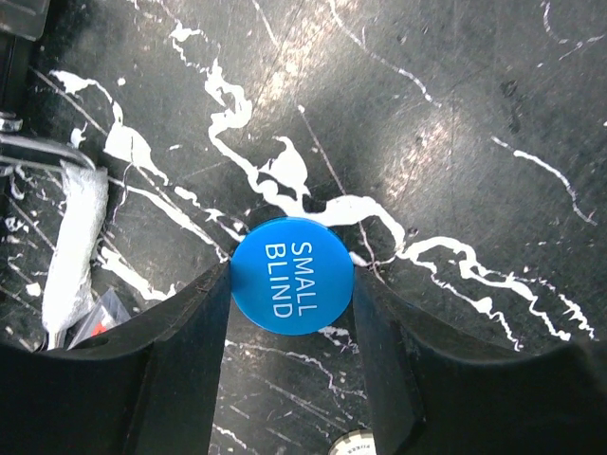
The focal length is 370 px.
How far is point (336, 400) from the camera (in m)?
0.171
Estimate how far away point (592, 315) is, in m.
0.152
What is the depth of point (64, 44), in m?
0.131
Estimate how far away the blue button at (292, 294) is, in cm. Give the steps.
Actual size: about 4.9 cm
Endpoints: (292, 218), (292, 335)
Apparent size = 335 - 218 = 117 px
Depth = focal length * actual size / apparent size = 370 * 4.9 / 117 = 15.5 cm
